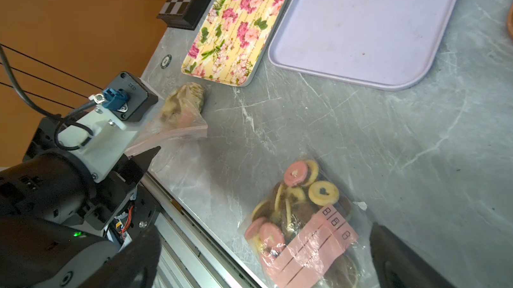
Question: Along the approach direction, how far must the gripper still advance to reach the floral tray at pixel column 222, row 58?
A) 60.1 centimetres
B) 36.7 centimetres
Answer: B

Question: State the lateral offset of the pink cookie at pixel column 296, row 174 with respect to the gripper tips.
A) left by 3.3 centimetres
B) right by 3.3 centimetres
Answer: B

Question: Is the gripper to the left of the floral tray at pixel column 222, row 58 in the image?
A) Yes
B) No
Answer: B

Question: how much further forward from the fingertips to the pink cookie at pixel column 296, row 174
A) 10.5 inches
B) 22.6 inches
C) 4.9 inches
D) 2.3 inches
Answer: C

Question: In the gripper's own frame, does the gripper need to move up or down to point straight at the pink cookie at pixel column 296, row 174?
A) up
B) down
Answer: B

